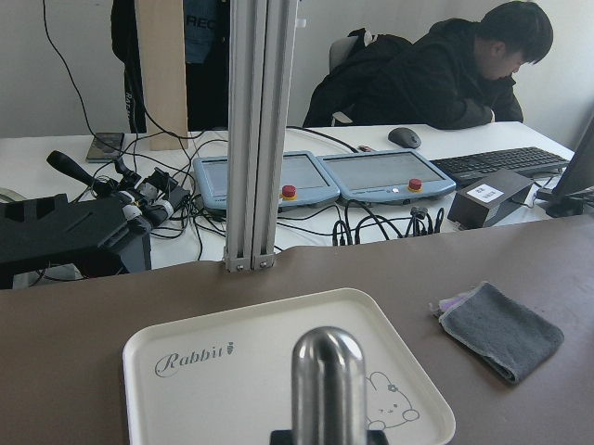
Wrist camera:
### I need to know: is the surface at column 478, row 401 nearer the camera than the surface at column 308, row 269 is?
Yep

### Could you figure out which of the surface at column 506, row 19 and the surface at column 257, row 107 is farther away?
The surface at column 506, row 19

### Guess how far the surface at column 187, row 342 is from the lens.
48.6 centimeters

